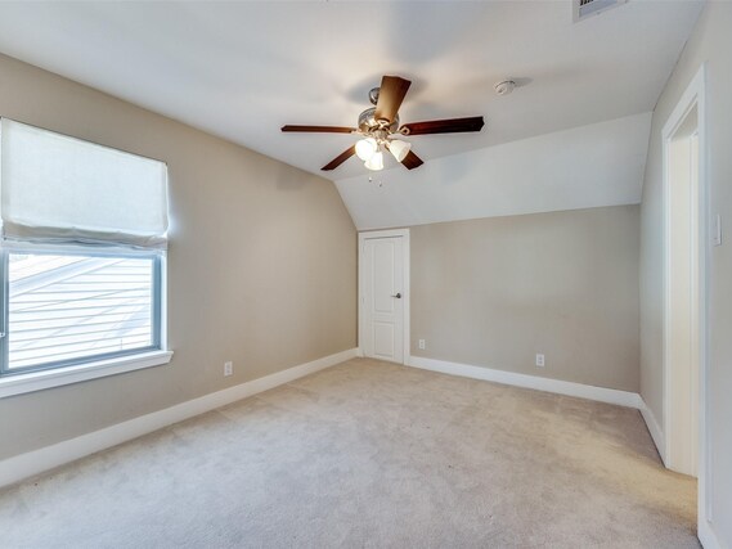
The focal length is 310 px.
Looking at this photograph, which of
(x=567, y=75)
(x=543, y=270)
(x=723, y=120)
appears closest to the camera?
(x=723, y=120)

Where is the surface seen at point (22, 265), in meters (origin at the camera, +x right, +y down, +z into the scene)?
(-2.16, -0.06, 1.85)

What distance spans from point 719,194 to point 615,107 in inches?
58.0

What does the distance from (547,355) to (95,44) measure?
177 inches

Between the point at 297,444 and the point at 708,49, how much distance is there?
3.14 meters

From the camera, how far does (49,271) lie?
1.95 meters

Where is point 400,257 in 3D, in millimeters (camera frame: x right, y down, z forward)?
(466, -232, 4458)

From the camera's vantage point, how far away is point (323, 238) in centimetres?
414

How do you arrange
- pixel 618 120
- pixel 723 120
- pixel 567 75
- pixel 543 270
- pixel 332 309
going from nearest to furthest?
1. pixel 723 120
2. pixel 567 75
3. pixel 618 120
4. pixel 543 270
5. pixel 332 309

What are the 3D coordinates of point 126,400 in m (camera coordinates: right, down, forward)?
(-1.80, 0.95, 2.26)

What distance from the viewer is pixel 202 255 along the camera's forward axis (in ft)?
9.09

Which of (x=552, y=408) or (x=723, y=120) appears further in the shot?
(x=552, y=408)

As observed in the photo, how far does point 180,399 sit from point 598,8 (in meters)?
3.68

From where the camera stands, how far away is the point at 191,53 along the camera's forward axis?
69.1 inches

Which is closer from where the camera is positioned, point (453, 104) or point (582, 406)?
point (453, 104)

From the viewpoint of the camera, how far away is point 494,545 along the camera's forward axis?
1.49m

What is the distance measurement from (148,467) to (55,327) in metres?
1.11

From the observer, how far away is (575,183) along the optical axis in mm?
3171

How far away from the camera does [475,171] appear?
3.42 metres

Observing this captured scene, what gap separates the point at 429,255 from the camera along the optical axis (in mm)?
4236

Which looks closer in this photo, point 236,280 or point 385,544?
point 385,544

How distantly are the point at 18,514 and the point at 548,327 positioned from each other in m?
4.32

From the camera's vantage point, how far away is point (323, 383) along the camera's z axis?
355cm
